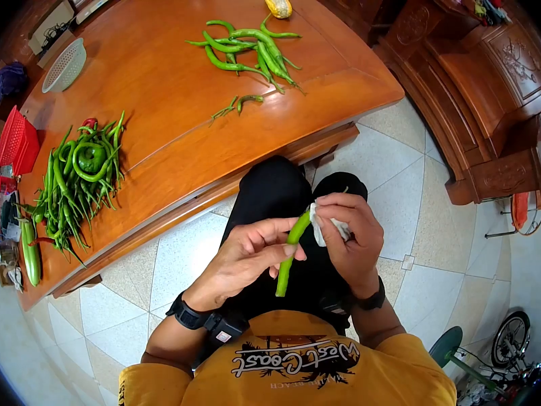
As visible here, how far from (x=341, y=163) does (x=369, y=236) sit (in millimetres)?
714

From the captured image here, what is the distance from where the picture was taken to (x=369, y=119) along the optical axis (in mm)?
873

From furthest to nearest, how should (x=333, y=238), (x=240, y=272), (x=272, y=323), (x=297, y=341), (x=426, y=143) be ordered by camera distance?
1. (x=426, y=143)
2. (x=272, y=323)
3. (x=297, y=341)
4. (x=333, y=238)
5. (x=240, y=272)

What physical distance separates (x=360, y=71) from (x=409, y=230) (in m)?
0.84

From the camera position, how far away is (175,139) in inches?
10.93

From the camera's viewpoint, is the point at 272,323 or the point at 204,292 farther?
the point at 272,323

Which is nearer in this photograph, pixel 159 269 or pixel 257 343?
pixel 257 343

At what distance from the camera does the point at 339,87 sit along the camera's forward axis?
0.29m

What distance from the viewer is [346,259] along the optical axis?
0.22 m

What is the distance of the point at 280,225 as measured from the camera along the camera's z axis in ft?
0.79

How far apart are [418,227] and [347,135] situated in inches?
27.41

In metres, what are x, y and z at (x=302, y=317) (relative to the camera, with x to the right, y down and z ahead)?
(0.059, 0.214, 0.345)

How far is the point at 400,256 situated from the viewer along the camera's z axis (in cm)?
82.7

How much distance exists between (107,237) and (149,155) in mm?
156

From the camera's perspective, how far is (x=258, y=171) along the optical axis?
15.60 inches

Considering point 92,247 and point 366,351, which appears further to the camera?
point 92,247

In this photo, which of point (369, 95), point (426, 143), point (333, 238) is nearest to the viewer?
point (333, 238)

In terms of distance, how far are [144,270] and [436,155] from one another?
163.1cm

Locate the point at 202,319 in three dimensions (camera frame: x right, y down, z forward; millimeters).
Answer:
(-86, 146, 222)

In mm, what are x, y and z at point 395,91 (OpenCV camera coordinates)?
(224, -201, 288)

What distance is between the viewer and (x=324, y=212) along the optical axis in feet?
0.71

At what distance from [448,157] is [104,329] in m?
2.13

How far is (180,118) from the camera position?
0.28m
